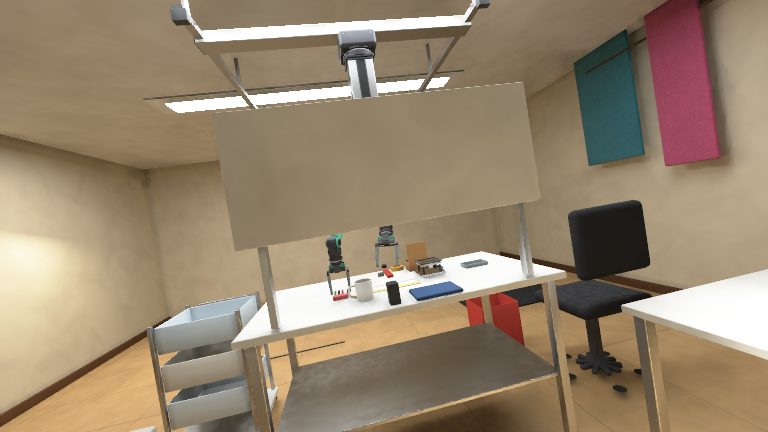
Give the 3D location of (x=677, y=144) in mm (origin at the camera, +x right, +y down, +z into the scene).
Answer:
(2605, -635, 2590)

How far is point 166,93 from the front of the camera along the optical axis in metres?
2.685

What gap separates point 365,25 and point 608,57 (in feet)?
9.357

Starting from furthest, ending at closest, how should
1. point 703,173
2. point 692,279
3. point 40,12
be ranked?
point 692,279 > point 703,173 > point 40,12

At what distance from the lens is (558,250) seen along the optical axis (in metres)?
4.471

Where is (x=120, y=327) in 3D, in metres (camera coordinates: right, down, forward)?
(-3.657, 1.547, 4.051)

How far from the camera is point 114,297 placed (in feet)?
13.230

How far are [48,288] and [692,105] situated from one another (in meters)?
6.496

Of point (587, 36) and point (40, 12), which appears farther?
point (587, 36)

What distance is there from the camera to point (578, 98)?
145.48 inches

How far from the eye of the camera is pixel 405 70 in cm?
299.4

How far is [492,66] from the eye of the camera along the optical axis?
3.232m

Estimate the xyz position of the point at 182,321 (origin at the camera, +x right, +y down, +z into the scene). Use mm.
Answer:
(-1398, 732, 2026)

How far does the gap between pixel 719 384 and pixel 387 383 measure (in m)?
1.948

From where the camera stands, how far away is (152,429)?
91.0cm

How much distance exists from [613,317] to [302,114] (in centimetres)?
318.8

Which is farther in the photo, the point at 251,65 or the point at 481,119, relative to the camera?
the point at 251,65

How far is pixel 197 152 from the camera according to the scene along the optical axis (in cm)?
462.8

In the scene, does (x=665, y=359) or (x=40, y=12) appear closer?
(x=40, y=12)

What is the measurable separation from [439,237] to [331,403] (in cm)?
469.4

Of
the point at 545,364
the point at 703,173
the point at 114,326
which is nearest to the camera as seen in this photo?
the point at 545,364

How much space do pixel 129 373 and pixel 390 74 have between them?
4292 mm

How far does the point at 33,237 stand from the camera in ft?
10.178
